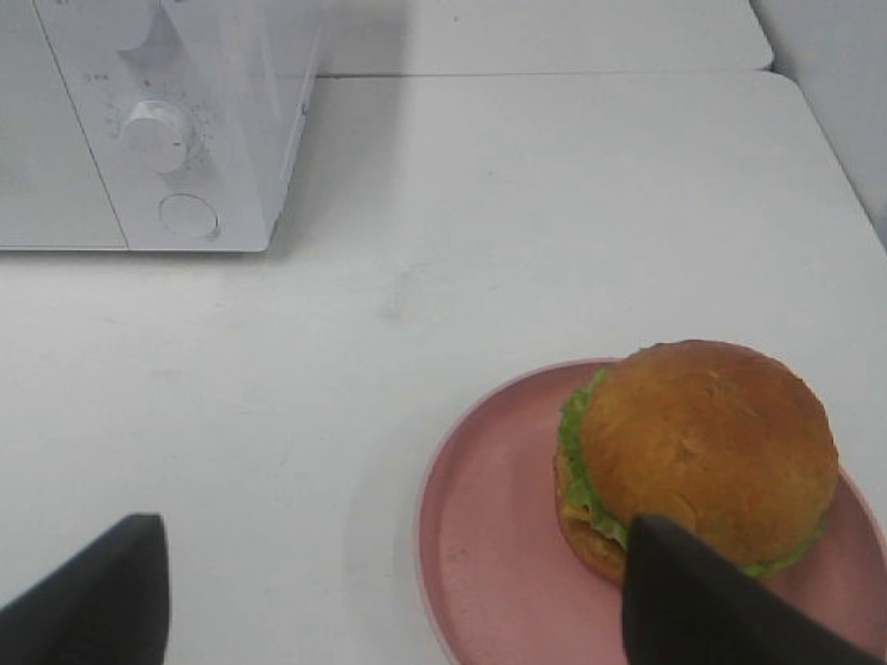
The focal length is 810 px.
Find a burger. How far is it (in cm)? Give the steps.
Position in the image: (707, 447)
Opposite edges: (554, 466), (836, 457)
Span in the image = sqrt((836 - 554)^2 + (466 - 457)^2) = 282 px
Actual span: about 11.7 cm
Distance from the camera = focal length * actual span / span in the image = 810 * 11.7 / 282 = 33.6 cm
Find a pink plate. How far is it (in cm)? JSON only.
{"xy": [504, 602], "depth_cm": 37.7}
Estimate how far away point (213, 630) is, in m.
0.378
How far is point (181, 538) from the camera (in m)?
0.410
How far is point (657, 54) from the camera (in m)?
0.704
